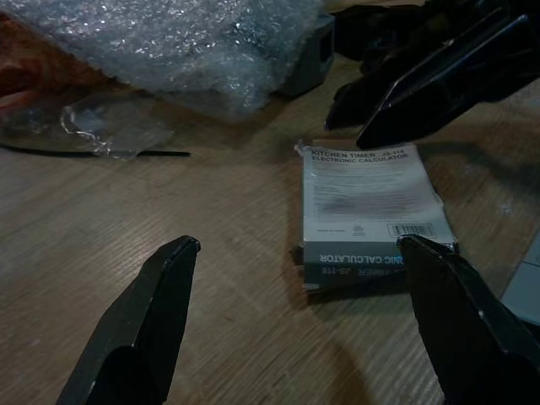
**Between pixel (121, 19) and pixel (14, 317), what's closest to the camera?**
pixel (14, 317)

**is pixel (464, 213) further away than 40 cm from cam
(yes/no)**
no

**Say the depth of pixel (373, 353). (Unit: centimetres)**
14.3 cm

**Now find how far pixel (287, 369) is from pixel (14, 317). (Unit: centimetres)**
13.1 cm

**Depth to pixel (287, 369), please. (Unit: centimetres)**
14.0 cm

